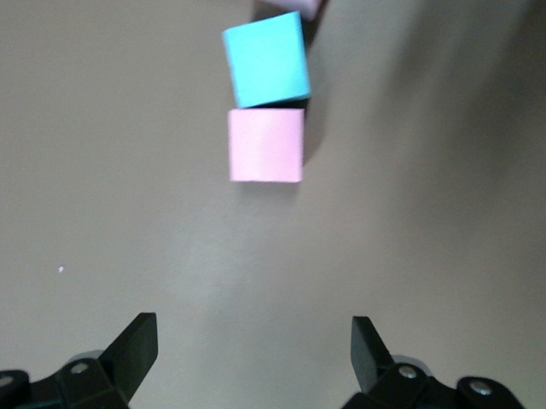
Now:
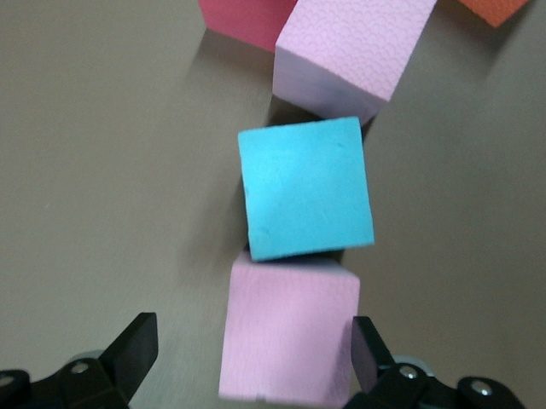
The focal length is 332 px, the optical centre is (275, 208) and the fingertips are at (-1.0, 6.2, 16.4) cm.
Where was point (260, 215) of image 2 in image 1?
[242, 81]
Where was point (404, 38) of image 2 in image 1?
out of view
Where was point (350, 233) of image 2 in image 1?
[294, 89]
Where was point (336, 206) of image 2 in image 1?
[286, 72]
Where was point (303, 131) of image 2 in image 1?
[263, 25]
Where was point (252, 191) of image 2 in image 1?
[237, 66]
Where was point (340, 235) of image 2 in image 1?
[289, 90]
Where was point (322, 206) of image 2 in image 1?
[278, 73]
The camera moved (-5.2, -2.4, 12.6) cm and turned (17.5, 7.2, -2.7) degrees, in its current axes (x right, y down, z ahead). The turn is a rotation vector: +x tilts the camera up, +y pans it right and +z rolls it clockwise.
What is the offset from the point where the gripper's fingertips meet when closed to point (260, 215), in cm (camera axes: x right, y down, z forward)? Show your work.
Match in image 1: (242, 81)
Lens distortion: small
Corrected for the turn = (242, 81) rotated by (-17.5, -7.2, 2.7) degrees = (206, 185)
Shift in x = 206 − 260 = -54 px
Pixels from centre = 206 − 275 = -69 px
Depth = (focal length × move right − pixels from centre × move ahead) / shift = (332 × (-5.2) − (-69) × 12.6) / (-54) = (-1726.4 − (-869.4)) / (-54) = -857 / (-54) = 15.9 cm
Right of the camera = (x − centre x) × depth / focal length = (260 − 275) × 15.9 / 332 = -0.7 cm
Down from the camera = (y − centre y) × depth / focal length = (215 − 208) × 15.9 / 332 = 0.3 cm
From the fingertips = (right, down, depth) − fingertips = (-0.7, 0.3, 15.9) − (-1.0, 6.2, 16.4) = (0.3, -5.9, -0.5) cm
Would the fingertips close on that exact spot? no
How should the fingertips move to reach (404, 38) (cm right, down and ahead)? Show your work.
Match in image 1: out of view, so can't triangulate
Estimated depth ≈ 15.6 cm
Right of the camera = (x − centre x) × depth / focal length = (404 − 275) × 15.6 / 332 = 6.1 cm
Down from the camera = (y − centre y) × depth / focal length = (38 − 208) × 15.6 / 332 = -8.0 cm
From the fingertips = (right, down, depth) − fingertips = (6.1, -8.0, 15.6) − (-1.0, 6.2, 16.4) = (7.1, -14.2, -0.8) cm
Would the fingertips close on that exact spot? no
